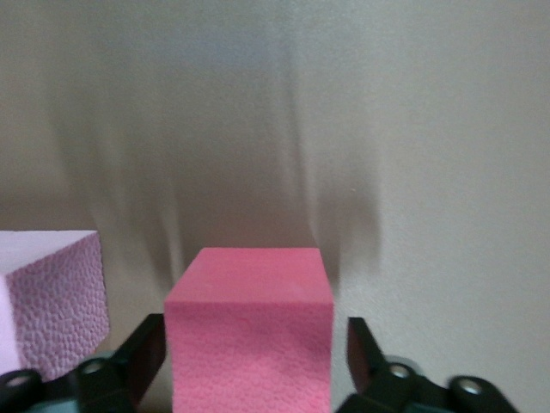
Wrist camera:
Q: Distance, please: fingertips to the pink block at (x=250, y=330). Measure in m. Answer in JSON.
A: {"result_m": 0.051}
